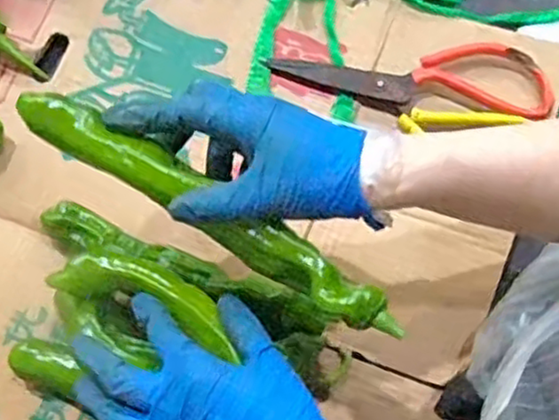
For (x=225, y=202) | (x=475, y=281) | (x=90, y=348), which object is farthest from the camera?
(x=475, y=281)

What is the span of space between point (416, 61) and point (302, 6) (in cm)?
10.9

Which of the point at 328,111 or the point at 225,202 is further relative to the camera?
the point at 328,111

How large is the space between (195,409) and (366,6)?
1.230 feet

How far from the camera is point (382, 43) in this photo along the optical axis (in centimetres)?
58.4

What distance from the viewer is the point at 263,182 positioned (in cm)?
39.1

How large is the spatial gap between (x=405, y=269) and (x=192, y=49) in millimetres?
257

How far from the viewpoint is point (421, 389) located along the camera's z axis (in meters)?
0.499

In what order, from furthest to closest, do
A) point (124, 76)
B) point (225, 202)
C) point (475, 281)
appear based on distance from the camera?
point (124, 76) → point (475, 281) → point (225, 202)

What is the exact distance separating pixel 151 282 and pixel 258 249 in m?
0.087

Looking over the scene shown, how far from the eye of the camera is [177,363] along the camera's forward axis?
1.323ft

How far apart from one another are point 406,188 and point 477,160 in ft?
0.140

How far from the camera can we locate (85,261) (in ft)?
1.477

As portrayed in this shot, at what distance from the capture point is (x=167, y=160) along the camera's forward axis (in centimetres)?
41.0

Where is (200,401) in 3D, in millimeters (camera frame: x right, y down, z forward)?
(-45, 109, 387)

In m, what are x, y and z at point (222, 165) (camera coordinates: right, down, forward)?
(-0.036, -0.028, 0.443)

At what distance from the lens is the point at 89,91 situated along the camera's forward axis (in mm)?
589

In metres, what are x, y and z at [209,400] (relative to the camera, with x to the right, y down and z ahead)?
(-0.039, 0.108, 0.384)

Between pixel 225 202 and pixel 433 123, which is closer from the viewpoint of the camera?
pixel 225 202

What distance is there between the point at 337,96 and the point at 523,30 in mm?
160

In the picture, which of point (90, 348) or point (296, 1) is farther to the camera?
point (296, 1)

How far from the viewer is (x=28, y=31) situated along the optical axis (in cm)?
60.8

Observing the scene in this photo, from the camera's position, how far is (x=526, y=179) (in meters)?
0.397
